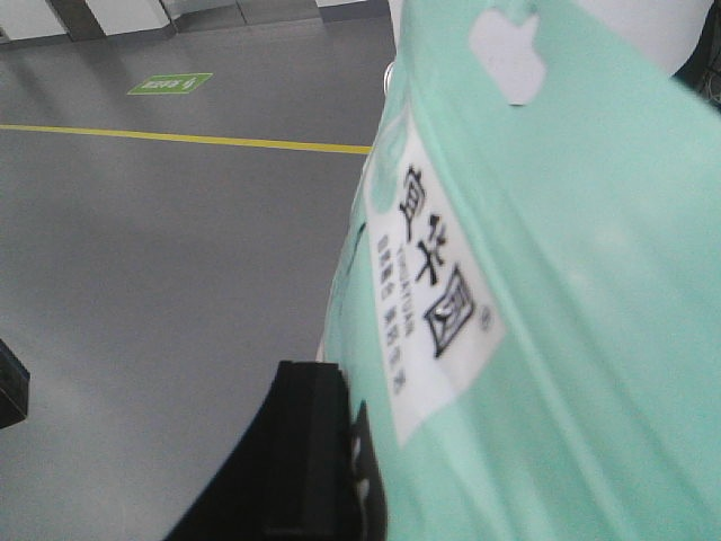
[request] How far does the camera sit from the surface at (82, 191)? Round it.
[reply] Somewhere near 273cm.
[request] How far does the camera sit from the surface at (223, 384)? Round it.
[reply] Somewhere near 150cm.
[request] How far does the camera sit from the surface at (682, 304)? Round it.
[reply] Somewhere near 8cm.
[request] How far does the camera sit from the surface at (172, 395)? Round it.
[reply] Somewhere near 153cm.
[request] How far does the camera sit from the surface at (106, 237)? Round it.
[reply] Somewhere near 230cm.
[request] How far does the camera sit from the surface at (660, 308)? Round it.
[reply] Somewhere near 8cm.
